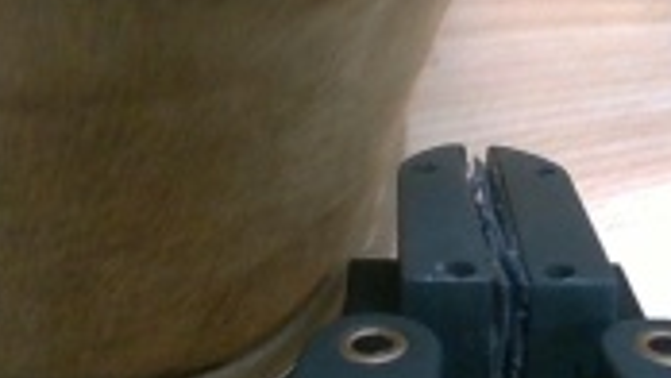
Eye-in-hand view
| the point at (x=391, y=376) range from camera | 0.071 m |
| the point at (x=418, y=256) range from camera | 0.088 m |
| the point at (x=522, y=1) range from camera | 0.219 m |
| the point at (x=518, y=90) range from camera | 0.199 m |
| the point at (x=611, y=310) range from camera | 0.082 m |
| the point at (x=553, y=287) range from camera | 0.081 m |
